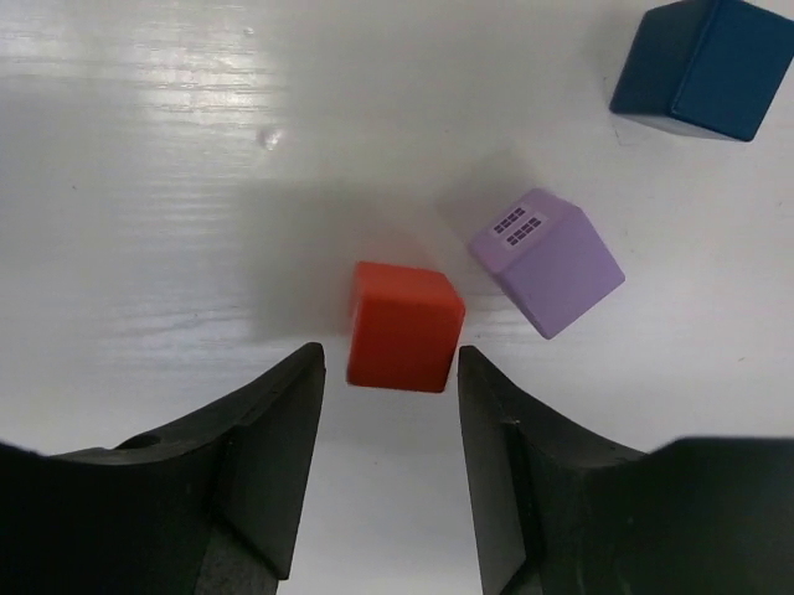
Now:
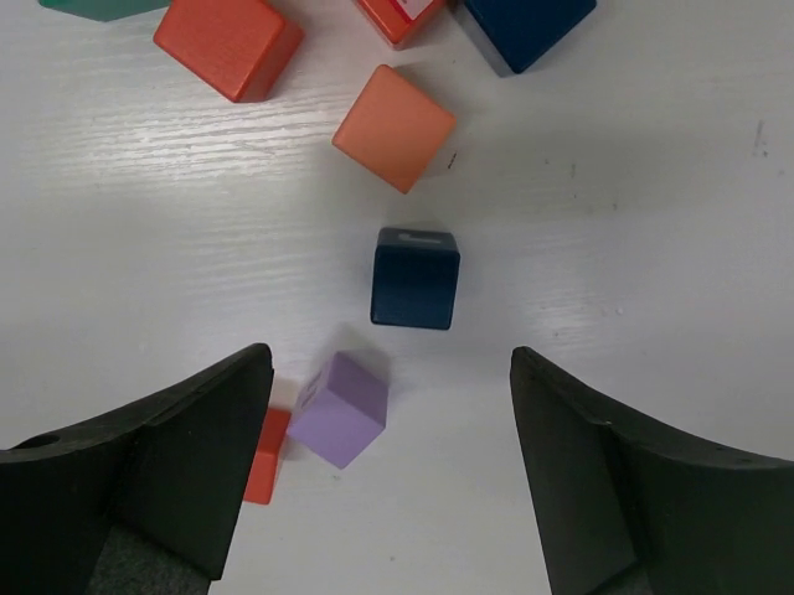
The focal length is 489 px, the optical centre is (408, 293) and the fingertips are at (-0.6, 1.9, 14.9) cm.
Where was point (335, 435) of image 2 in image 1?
[564, 284]
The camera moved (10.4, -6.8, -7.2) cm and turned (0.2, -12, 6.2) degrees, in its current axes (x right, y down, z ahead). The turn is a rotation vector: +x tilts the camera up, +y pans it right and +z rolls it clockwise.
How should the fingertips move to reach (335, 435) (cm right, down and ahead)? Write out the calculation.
In image 1: (564, 284)
Lens distortion: small
Corrected for the turn = (564, 284) rotated by (-0.2, 12, -6.2) degrees = (685, 261)
Parallax in x = 685 - 335 = 350 px
Pixels from centre = 685 - 408 = 277 px
Depth = (focal length · move right - pixels from centre · move ahead) / parallax = (489 · 10.4 - 277 · (-7.2)) / 350 = (5085.6 - (-1994.4)) / 350 = 7080 / 350 = 20.2 cm
Right of the camera = (x - centre x) · depth / focal length = (335 - 408) · 20.2 / 489 = -3.0 cm
Down from the camera = (y - centre y) · depth / focal length = (435 - 293) · 20.2 / 489 = 5.9 cm
Offset = (right, down, depth) - fingertips = (-3.0, 5.9, 20.2) - (-0.6, 1.9, 14.9) = (-2.4, 4.0, 5.3) cm
Between the fingers? no
